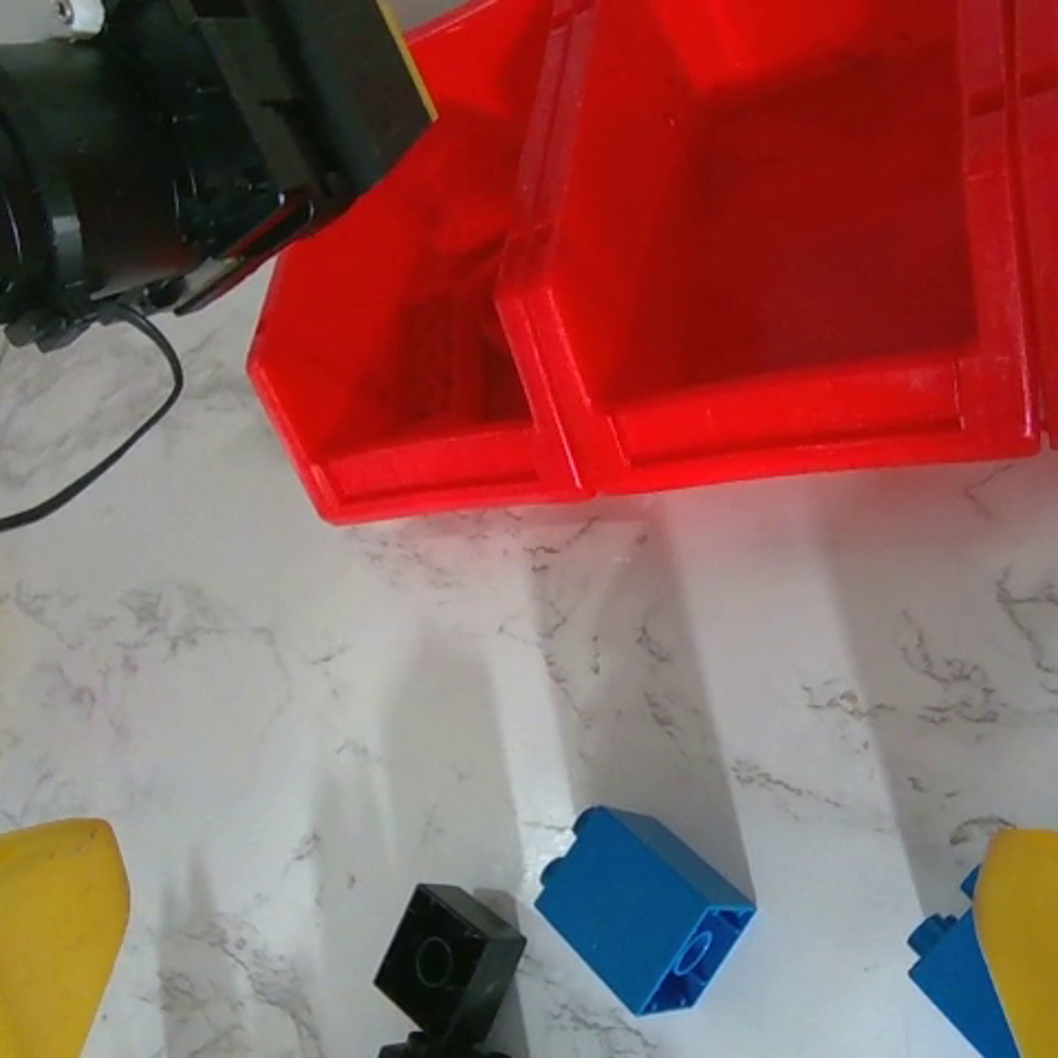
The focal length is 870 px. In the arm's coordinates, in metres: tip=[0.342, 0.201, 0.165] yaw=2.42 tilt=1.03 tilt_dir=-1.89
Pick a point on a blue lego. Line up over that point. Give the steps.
Blue lego: at (631, 898)
Where the gripper would land: (899, 934)
Gap right in the image ≈ -0.054 m
Gap up in the image ≈ 0.008 m
Image right, in the arm's axes = (cos(yaw), sin(yaw)) = (cos(2.42), sin(2.42)) = (-0.751, 0.661)
Image up, in the arm's axes = (-sin(yaw), cos(yaw)) = (-0.661, -0.751)
Move = gap right * image right + gap up * image up = -0.054 * (-0.751, 0.661) + 0.008 * (-0.661, -0.751) = (0.035, -0.042) m
New position = tip + move = (0.342, 0.201) + (0.035, -0.042) = (0.377, 0.159) m
Length of the move = sqrt(0.035^2 + (-0.042)^2) = 0.055 m
Lined up before the move (within 0.02 m)? 0.055 >= 0.02, so no
